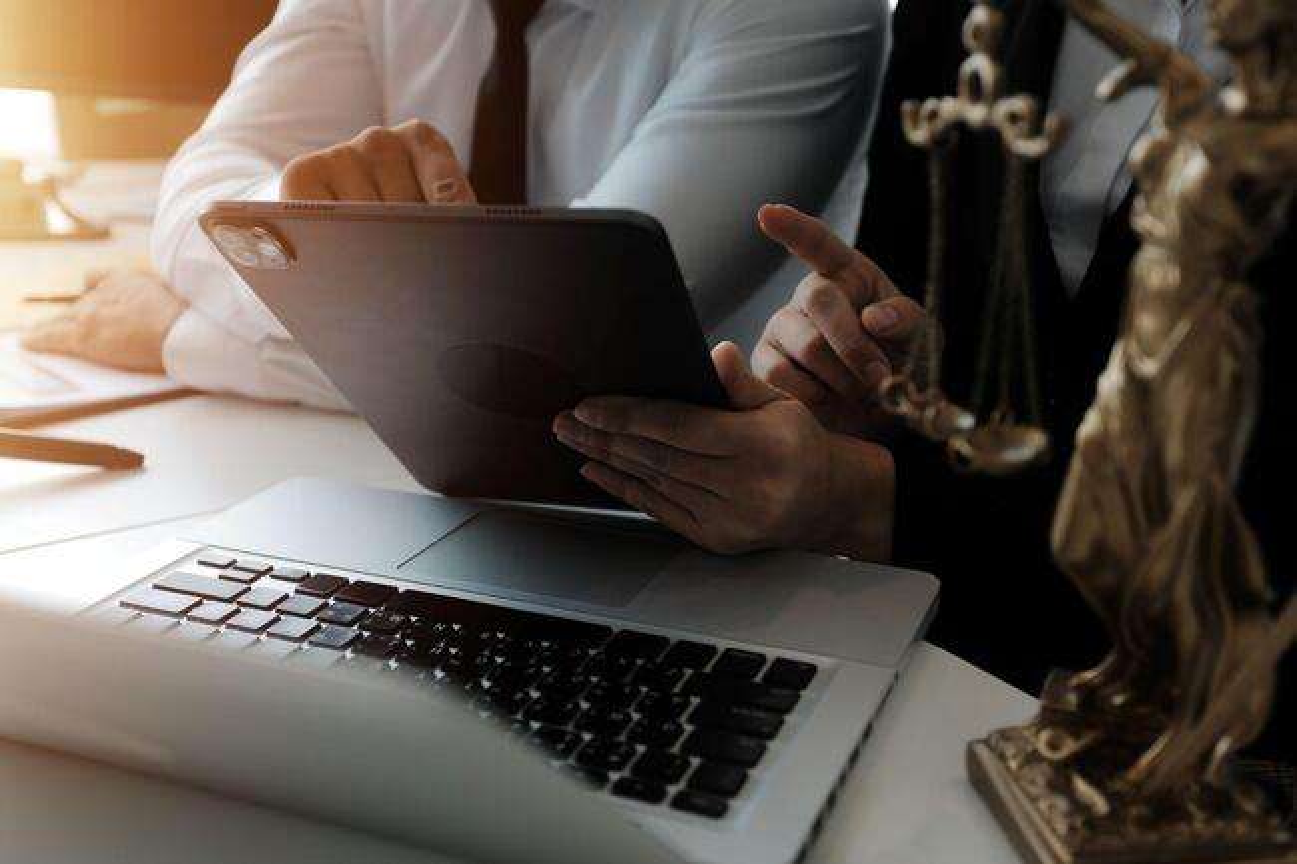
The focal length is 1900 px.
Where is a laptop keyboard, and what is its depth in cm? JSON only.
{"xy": [511, 669], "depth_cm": 69.9}
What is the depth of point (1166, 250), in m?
0.537
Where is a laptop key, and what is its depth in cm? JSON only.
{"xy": [743, 693], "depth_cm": 67.7}
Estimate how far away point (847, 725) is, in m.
0.661
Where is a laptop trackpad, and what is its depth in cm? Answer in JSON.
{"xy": [545, 559], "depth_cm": 80.8}
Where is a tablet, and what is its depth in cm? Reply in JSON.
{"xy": [475, 326], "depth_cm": 78.3}
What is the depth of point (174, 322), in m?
1.146
